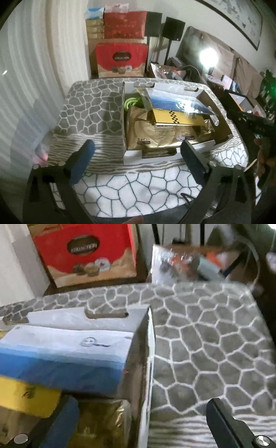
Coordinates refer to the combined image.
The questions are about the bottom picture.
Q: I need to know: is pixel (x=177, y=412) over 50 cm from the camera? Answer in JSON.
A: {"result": false}
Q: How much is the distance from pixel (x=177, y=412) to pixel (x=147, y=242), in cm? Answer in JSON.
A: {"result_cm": 101.7}
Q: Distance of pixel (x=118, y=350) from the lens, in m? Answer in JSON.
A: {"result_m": 0.209}
